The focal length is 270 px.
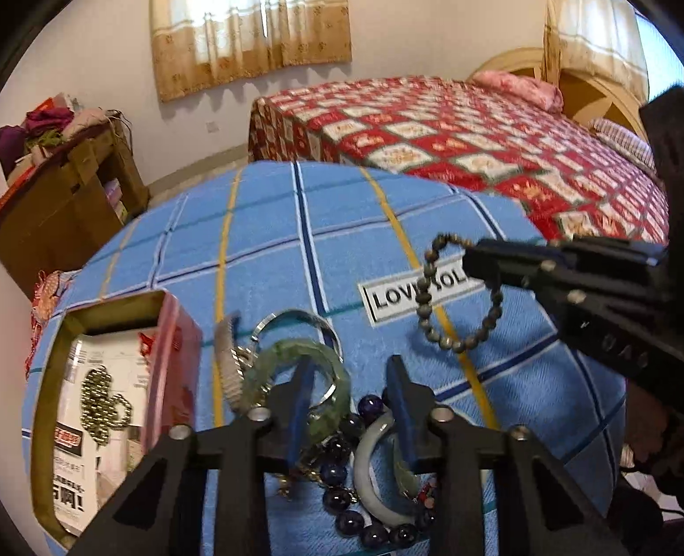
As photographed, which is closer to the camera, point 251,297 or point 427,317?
point 427,317

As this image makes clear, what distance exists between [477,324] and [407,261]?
0.073m

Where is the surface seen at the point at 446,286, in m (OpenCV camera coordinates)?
(0.076, 0.006, 0.187)

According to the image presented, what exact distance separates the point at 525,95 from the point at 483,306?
1785 mm

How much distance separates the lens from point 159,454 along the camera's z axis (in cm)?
5.0

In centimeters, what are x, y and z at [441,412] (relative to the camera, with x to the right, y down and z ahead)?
(3.1, 4.1, 7.2)

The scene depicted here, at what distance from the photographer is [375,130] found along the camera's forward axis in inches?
18.37

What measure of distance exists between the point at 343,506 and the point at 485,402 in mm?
97

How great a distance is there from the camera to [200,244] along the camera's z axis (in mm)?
240

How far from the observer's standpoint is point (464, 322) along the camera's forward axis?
0.167 m

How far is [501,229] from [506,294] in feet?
0.210

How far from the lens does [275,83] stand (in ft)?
5.392

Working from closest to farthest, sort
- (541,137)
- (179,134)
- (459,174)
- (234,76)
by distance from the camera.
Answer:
1. (459,174)
2. (541,137)
3. (234,76)
4. (179,134)

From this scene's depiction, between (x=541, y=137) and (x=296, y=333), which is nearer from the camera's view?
(x=296, y=333)

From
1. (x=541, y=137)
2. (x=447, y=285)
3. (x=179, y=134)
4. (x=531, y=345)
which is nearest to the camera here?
(x=531, y=345)

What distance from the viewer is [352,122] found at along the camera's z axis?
20.29 inches

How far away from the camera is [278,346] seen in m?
0.148

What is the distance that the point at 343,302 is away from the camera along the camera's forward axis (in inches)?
7.45

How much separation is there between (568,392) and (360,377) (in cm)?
13.8

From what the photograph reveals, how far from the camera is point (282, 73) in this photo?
1.602 metres

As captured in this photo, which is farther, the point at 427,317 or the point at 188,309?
the point at 188,309

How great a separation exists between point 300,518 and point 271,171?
35.3 cm

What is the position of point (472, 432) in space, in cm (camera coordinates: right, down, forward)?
(3.8, 4.5, 6.4)
